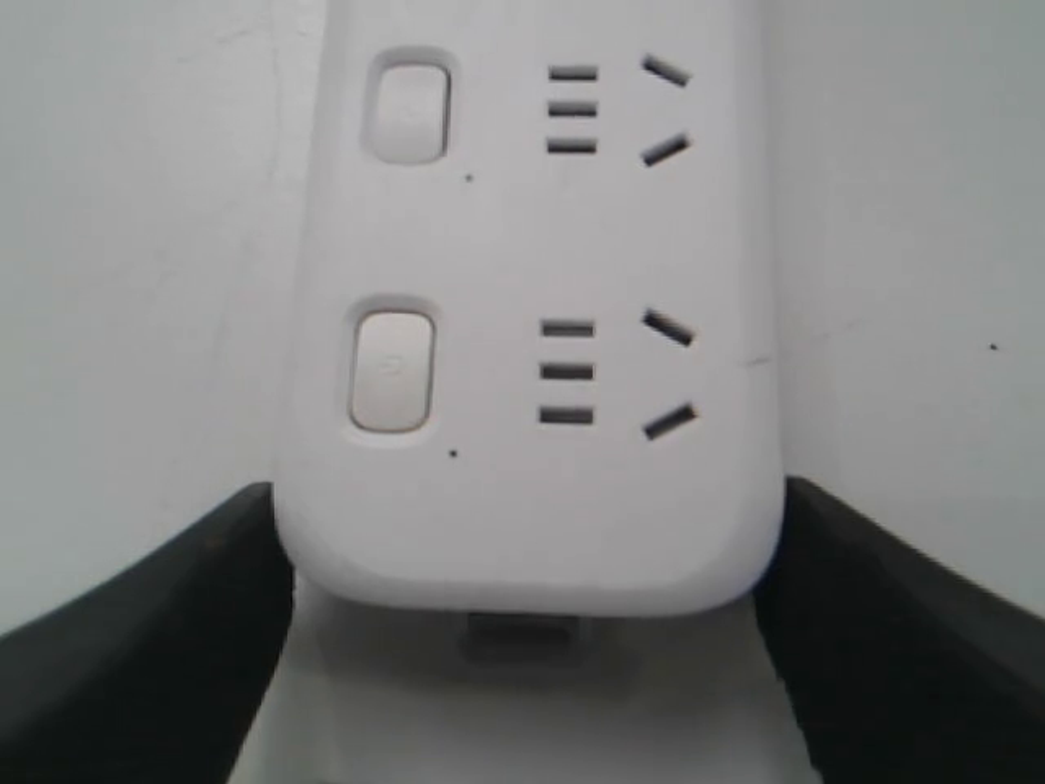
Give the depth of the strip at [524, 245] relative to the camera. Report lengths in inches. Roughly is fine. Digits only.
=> 4
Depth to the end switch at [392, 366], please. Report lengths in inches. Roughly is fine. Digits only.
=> 4
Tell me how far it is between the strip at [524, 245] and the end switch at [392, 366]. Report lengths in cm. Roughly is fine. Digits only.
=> 2
